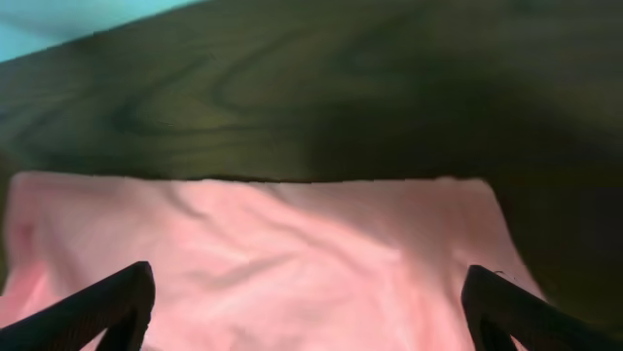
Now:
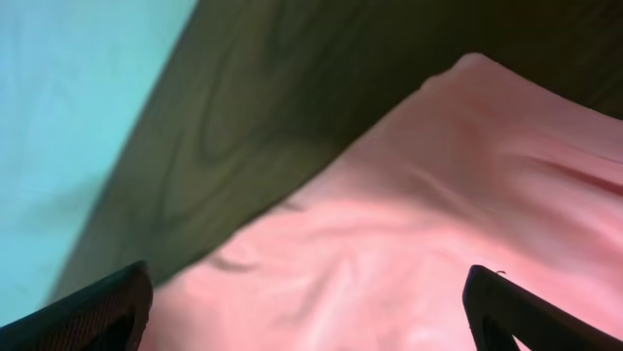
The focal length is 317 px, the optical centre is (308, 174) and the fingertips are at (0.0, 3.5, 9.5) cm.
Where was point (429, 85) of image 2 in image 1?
[445, 182]
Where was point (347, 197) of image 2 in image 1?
[333, 217]
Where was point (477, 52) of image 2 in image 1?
[489, 184]
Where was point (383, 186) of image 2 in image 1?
[369, 228]
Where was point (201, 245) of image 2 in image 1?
[151, 165]
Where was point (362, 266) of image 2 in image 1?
[305, 274]
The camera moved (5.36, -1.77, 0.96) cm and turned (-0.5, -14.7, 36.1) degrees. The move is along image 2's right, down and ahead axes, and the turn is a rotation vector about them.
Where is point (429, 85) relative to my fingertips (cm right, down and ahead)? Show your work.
In image 1: (445, 182)
Lens distortion: small
Without the rotation = (445, 182) rotated by (0.5, 14.7, -36.1) degrees = (523, 58)
Parallax in x = 523 - 429 = 94 px
Pixels from centre = 523 - 308 = 215 px
Depth = (focal length * move right - pixels from centre * move ahead) / parallax = (317 * 5.36 - 215 * 0.96) / 94 = (1699.12 - 206.4) / 94 = 1492.72 / 94 = 15.9 cm
Right of the camera = (x - centre x) * depth / focal length = (429 - 308) * 15.9 / 317 = 6.1 cm
Down from the camera = (y - centre y) * depth / focal length = (85 - 174) * 15.9 / 317 = -4.5 cm
Offset = (right, down, depth) - fingertips = (6.1, -4.5, 15.9) - (0.0, 3.5, 9.5) = (6.1, -8.0, 6.4) cm
Would the fingertips close on that exact spot? no
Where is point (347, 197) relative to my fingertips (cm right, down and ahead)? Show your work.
In image 1: (333, 217)
Lens distortion: small
Without the rotation = (333, 217) rotated by (0.5, 14.7, -36.1) degrees = (434, 167)
Parallax in x = 434 - 347 = 87 px
Pixels from centre = 434 - 308 = 126 px
Depth = (focal length * move right - pixels from centre * move ahead) / parallax = (317 * 5.36 - 126 * 0.96) / 87 = (1699.12 - 120.96) / 87 = 1578.16 / 87 = 18.1 cm
Right of the camera = (x - centre x) * depth / focal length = (347 - 308) * 18.1 / 317 = 2.2 cm
Down from the camera = (y - centre y) * depth / focal length = (197 - 174) * 18.1 / 317 = 1.3 cm
Offset = (right, down, depth) - fingertips = (2.2, 1.3, 18.1) - (0.0, 3.5, 9.5) = (2.2, -2.2, 8.6) cm
Would the fingertips close on that exact spot? no
